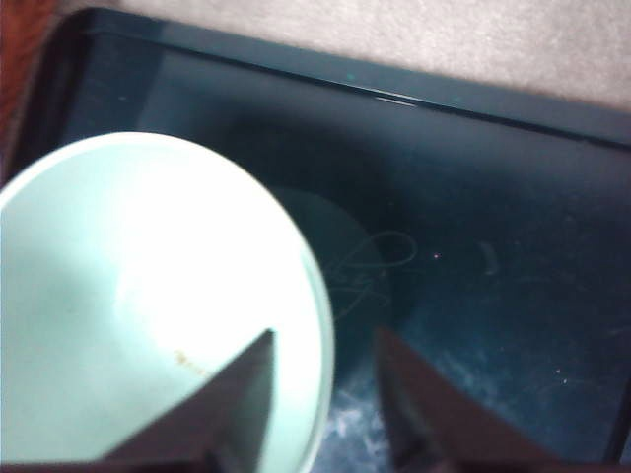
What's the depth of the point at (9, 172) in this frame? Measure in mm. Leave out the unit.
205
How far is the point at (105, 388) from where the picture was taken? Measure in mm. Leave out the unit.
163
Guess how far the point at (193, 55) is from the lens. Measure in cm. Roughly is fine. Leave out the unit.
18
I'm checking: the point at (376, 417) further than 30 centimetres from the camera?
No.
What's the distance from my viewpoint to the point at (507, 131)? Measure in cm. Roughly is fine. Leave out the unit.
15
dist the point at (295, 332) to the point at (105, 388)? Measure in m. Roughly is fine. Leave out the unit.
0.08
